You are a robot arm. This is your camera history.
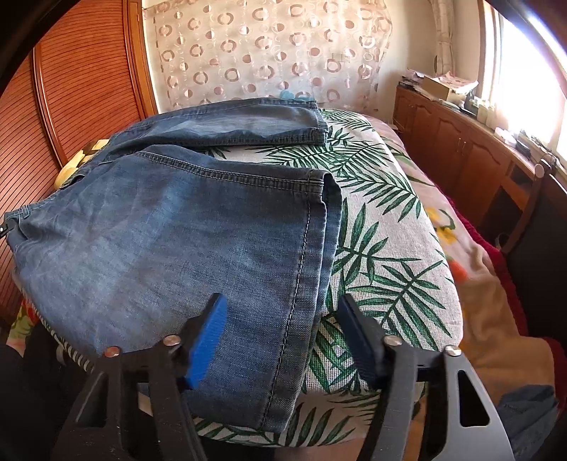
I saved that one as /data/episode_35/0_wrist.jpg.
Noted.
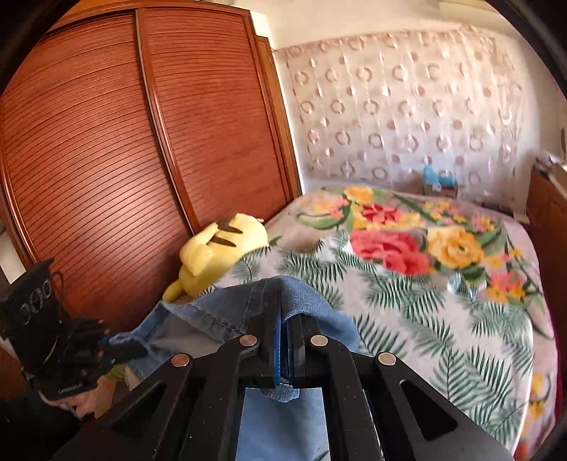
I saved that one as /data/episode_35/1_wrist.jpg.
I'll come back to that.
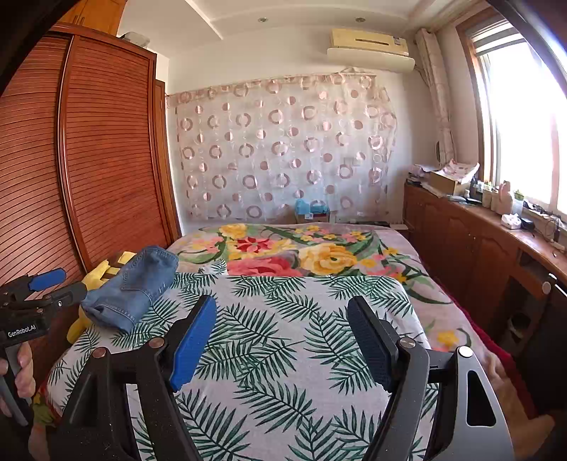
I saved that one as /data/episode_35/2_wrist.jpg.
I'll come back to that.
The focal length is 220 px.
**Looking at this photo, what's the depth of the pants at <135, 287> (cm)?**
41.7 cm

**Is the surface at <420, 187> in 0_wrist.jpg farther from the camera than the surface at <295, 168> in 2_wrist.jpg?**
no

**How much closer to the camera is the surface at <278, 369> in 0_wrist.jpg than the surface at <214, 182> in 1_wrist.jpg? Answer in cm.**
84.2 cm

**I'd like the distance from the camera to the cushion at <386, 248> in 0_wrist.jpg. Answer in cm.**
12.6 cm

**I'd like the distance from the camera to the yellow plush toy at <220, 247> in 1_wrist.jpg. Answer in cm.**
74.7 cm

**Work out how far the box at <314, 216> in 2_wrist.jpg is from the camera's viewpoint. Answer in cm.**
194.7 cm

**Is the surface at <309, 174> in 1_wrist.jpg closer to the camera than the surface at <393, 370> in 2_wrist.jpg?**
no

